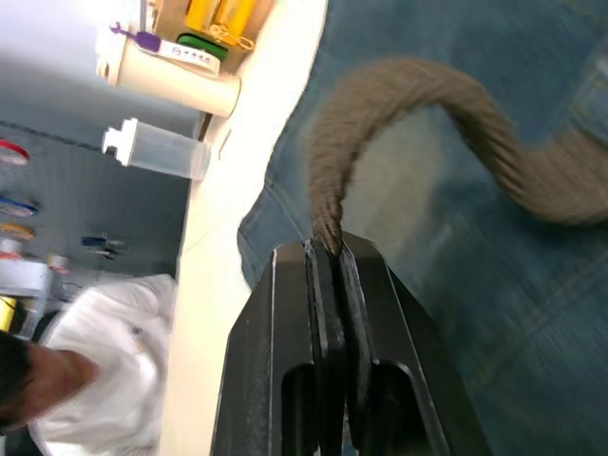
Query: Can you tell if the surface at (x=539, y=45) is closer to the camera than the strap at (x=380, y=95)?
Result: Nope
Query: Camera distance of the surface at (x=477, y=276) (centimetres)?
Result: 14.1 centimetres
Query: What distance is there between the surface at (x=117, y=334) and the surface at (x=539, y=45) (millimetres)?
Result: 1030 millimetres
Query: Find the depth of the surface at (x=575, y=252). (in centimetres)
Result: 11.1 centimetres
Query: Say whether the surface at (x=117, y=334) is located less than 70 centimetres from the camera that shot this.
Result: Nope
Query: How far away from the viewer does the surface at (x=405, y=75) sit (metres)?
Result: 0.070 metres
